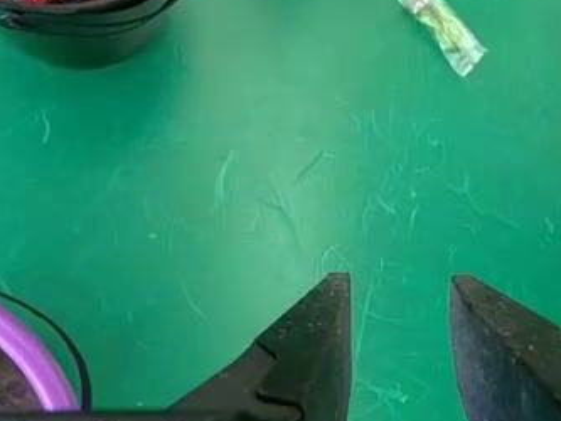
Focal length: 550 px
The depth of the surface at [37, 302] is 34.1 cm.
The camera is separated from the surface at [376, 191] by 39.0 cm.
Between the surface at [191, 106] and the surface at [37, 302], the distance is 15.1 cm.
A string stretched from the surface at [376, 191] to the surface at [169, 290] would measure 15.6 cm.
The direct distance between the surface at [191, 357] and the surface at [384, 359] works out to 13.0 cm.
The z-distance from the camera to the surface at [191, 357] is 35.3 cm.
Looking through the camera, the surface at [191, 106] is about 37.3 cm away.
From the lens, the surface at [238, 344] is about 35.9 cm away.
